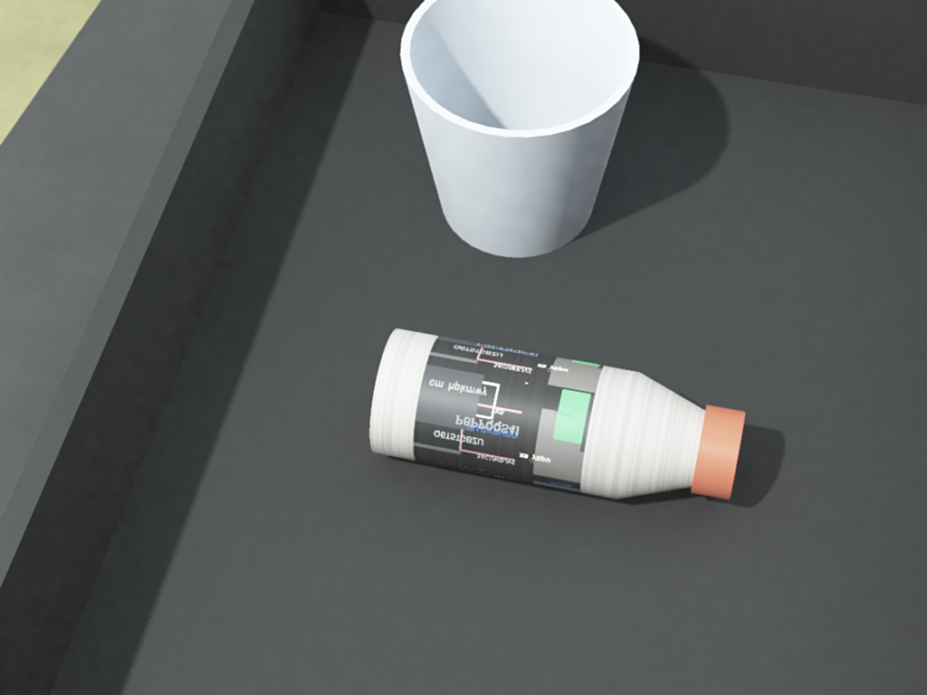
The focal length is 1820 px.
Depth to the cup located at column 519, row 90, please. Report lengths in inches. The z-distance from the camera to the cup located at column 519, row 90 is 27.7 inches.
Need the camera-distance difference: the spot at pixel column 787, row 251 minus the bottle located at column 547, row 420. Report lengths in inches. The range offset of the spot at pixel column 787, row 251 beyond the bottle located at column 547, row 420 is 3.6 inches.
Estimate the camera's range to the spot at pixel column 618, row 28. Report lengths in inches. The scene depth at the spot at pixel column 618, row 28 is 25.7 inches.
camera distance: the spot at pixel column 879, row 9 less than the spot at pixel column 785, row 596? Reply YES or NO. NO
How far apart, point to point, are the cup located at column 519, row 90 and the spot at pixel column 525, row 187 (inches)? The vector from the cup located at column 519, row 90 to the spot at pixel column 525, row 187 has a length of 2.8 inches.
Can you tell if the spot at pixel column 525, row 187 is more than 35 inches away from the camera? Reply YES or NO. NO
